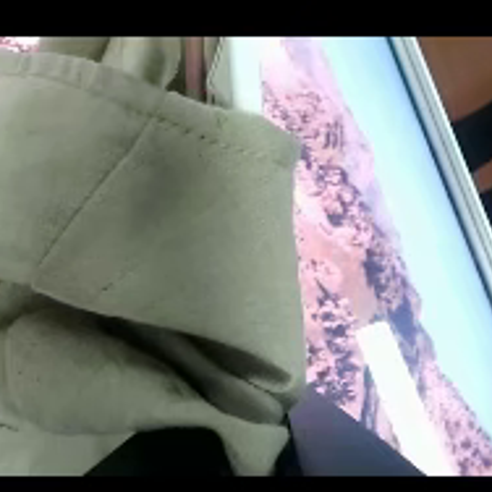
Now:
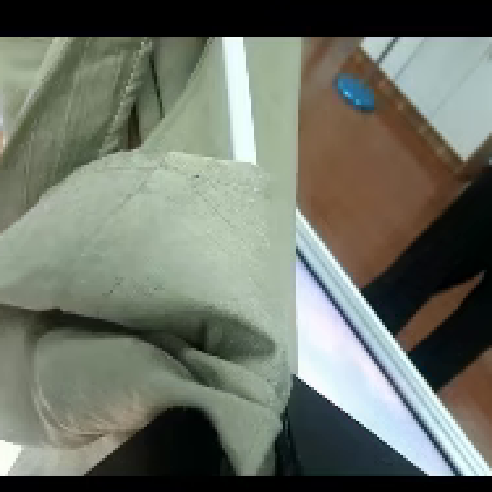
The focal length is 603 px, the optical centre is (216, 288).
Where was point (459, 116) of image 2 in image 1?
out of view
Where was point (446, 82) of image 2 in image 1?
out of view
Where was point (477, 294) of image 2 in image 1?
out of view
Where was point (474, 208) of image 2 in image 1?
out of view
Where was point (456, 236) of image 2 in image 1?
out of view
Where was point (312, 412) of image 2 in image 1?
on the gripper
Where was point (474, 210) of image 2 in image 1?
out of view
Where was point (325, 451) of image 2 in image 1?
on the gripper
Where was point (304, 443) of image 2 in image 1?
on the gripper
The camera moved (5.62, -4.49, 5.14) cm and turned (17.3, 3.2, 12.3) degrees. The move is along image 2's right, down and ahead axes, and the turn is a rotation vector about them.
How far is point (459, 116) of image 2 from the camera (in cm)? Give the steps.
In image 1: out of view, so can't triangulate
Depth ≈ 399.5 cm
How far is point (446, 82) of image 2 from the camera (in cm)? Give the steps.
In image 1: out of view, so can't triangulate
Depth ≈ 399.4 cm
